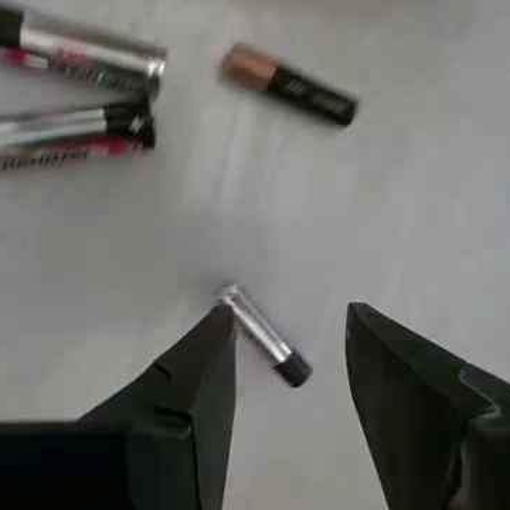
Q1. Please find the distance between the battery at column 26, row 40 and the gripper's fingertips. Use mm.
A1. Estimated at 98mm.

